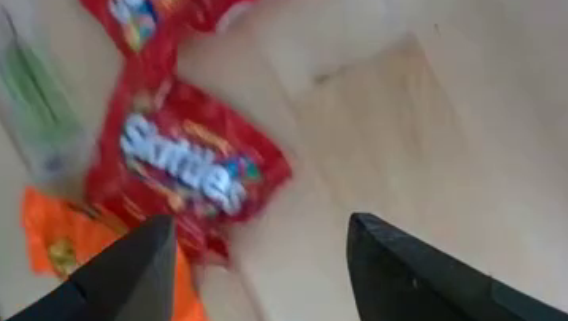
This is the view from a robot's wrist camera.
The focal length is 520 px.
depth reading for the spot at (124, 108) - 0.189 m.
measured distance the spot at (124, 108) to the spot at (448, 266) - 0.141 m.
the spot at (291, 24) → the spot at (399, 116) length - 0.045 m.
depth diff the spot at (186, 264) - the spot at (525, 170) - 0.033 m.
